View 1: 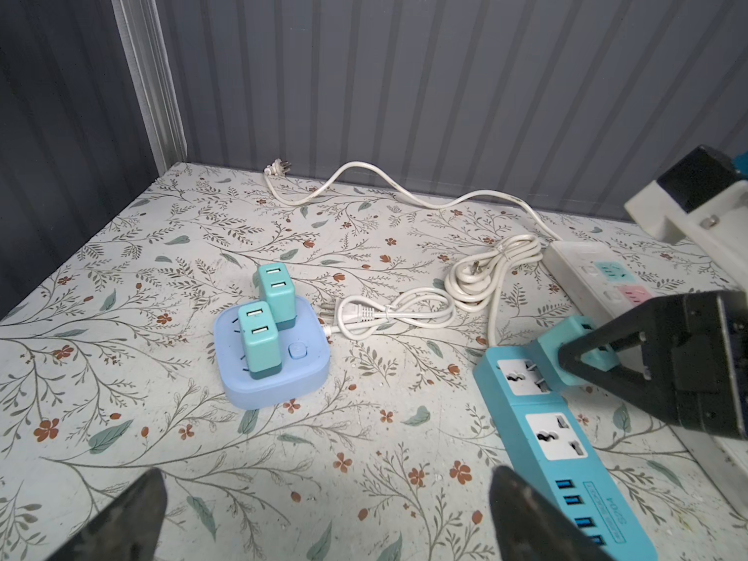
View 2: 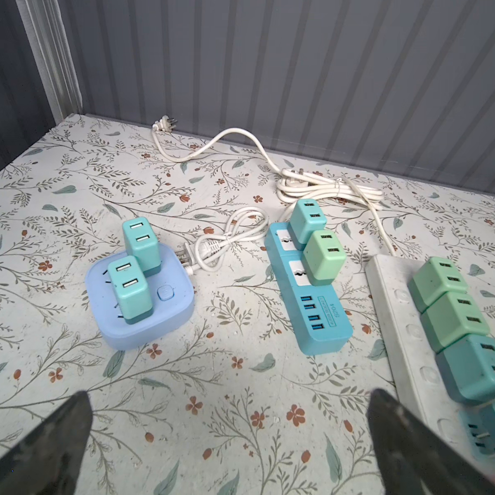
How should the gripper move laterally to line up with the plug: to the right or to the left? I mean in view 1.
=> right
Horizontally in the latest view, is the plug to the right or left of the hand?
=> left
